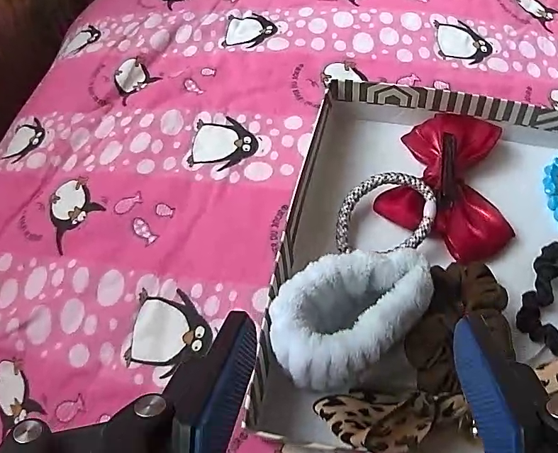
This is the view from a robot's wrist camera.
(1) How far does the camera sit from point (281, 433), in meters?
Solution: Point (281, 433) sits about 0.192m away.
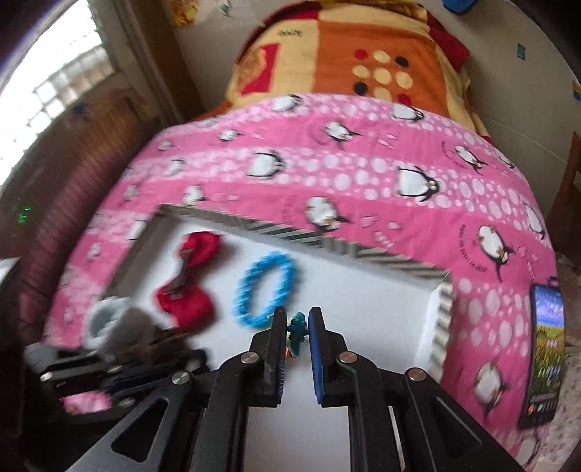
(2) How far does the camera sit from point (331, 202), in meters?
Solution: Point (331, 202) sits about 0.240m away.
